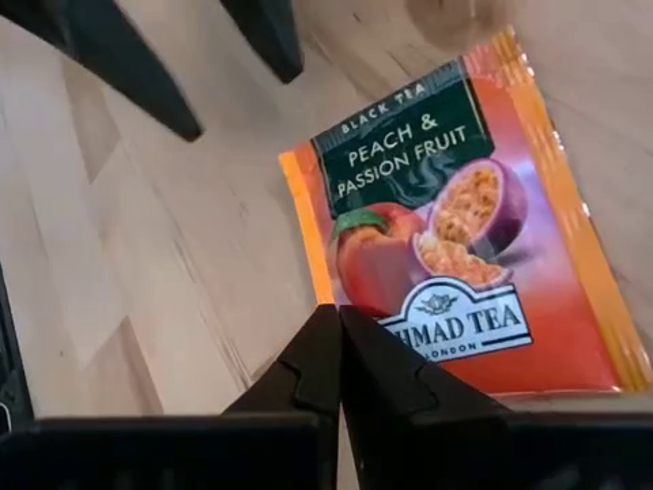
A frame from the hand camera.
Question: From where this photo was taken, how far away is the surface at (23,104)? Answer in a sentence.
Answer: The z-distance from the camera to the surface at (23,104) is 0.17 m.

Question: Please tell me the depth of the surface at (33,191) as seen from the camera. Answer in a sentence.
Answer: Along the camera's viewing axis, the surface at (33,191) is 0.16 m out.

Question: I want to know how far the surface at (48,293) is from the surface at (23,104). Answer in a sentence.
Answer: Measured point to point, the surface at (48,293) and the surface at (23,104) are 0.09 m apart.

Question: depth of the surface at (499,395)
Answer in a sentence.
Answer: The distance between the lens and the surface at (499,395) is 0.08 m.

Question: what depth is the surface at (365,166) at
Answer in a sentence.
Answer: Measured from the camera, the surface at (365,166) is 0.09 m away.

Question: What depth would a depth sensor at the camera report for the surface at (48,293)? Answer in a sentence.
Answer: Judging by eye, the surface at (48,293) is 0.14 m from the camera.

